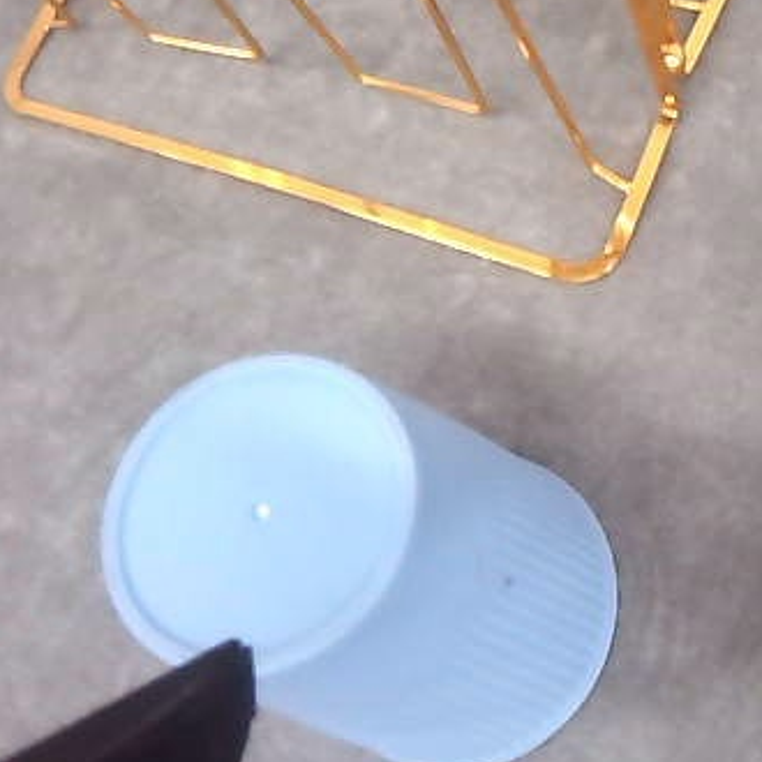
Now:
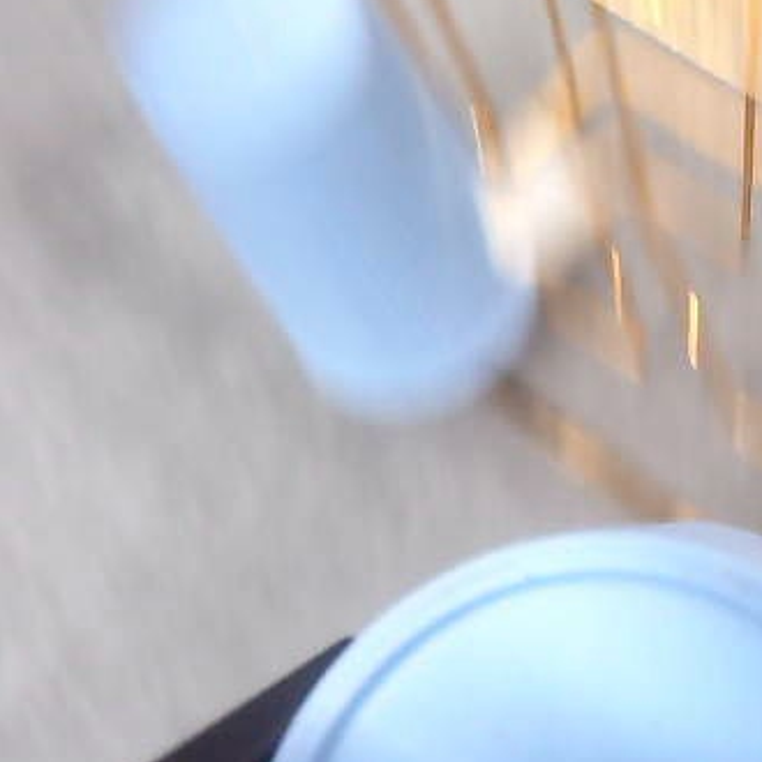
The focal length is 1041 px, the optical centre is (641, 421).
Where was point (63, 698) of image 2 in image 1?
out of view
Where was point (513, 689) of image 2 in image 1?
moved
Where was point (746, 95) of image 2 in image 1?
out of view
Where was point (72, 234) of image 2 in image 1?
out of view
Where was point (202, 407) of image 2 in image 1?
out of view
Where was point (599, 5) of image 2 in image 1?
out of view
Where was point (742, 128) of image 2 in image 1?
out of view
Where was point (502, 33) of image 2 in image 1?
out of view
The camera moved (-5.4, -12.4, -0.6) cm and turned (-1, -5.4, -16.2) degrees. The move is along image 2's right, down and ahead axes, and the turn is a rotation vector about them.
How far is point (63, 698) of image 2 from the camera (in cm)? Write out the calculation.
In image 1: out of view, so can't triangulate
Depth: about 34.4 cm
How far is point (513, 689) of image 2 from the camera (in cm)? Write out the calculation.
In image 1: it moved, so can't triangulate
Depth: about 8.4 cm
